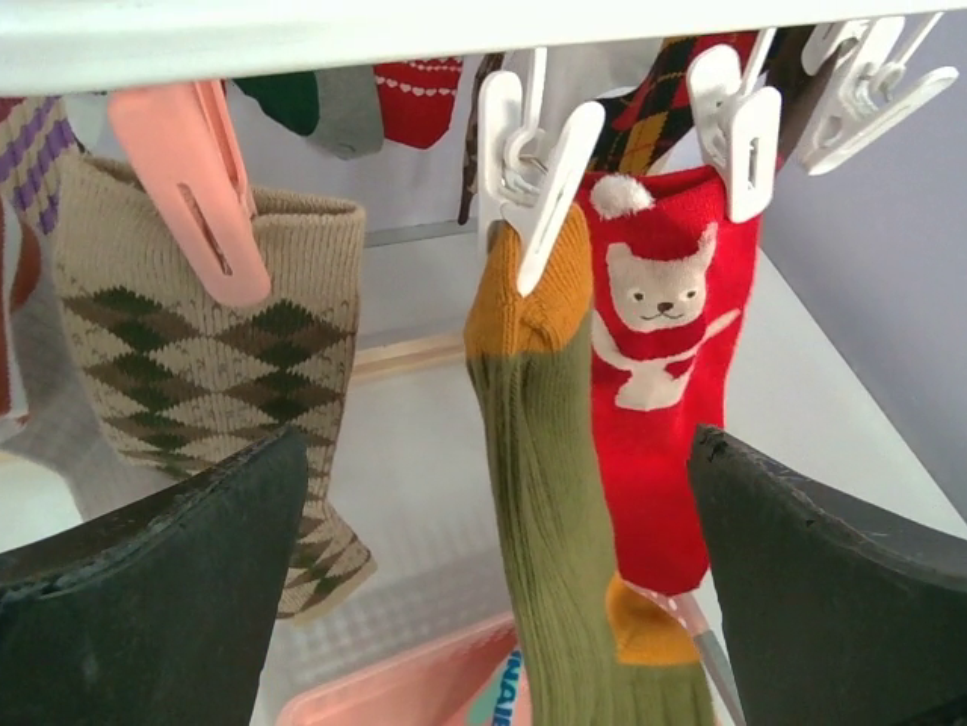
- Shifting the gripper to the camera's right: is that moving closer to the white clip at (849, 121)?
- yes
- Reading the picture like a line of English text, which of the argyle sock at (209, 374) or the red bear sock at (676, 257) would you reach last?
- the red bear sock
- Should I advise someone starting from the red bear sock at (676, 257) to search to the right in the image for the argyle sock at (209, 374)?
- no
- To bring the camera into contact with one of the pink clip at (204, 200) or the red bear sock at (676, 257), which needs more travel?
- the red bear sock
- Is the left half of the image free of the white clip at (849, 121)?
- yes
